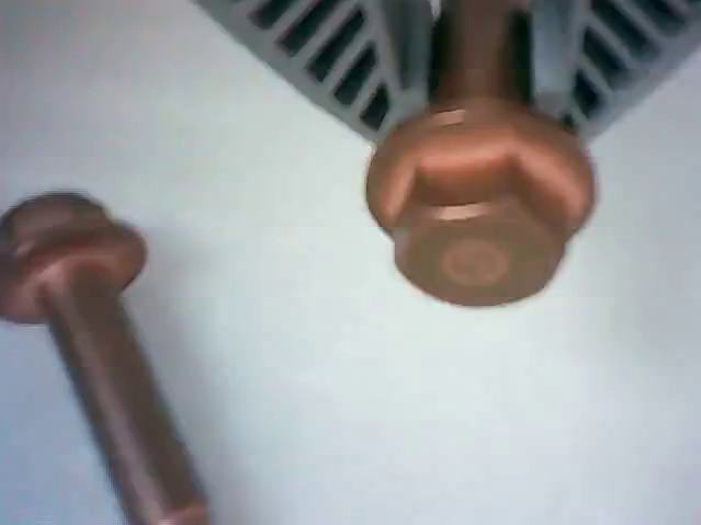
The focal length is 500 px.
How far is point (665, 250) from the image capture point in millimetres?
183

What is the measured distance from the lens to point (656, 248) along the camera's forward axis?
0.599 feet

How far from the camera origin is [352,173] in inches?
6.47

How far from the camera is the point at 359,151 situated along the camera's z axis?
0.529 ft

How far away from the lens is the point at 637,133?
162 mm

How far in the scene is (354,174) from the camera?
0.165 meters

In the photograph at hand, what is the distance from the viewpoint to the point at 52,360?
0.189 meters

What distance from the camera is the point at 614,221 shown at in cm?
17.7

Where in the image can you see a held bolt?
[481, 213]
